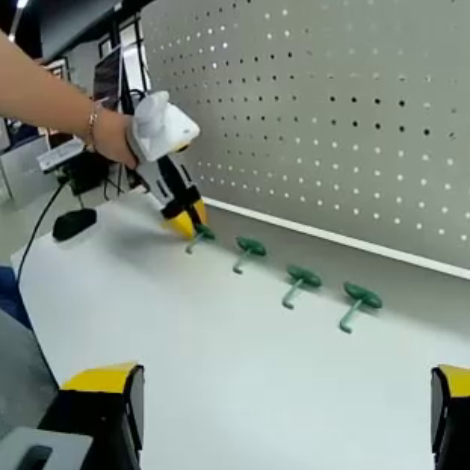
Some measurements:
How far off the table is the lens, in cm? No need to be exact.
22 cm
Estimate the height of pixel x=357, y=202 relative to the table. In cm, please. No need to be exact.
6 cm
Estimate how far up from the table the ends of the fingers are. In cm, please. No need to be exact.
11 cm
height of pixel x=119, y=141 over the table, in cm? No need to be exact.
16 cm
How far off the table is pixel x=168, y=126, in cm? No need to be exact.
17 cm
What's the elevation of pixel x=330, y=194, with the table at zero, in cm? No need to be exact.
6 cm
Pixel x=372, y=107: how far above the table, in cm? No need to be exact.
17 cm
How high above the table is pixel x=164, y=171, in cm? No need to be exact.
11 cm
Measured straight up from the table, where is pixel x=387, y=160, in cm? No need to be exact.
12 cm
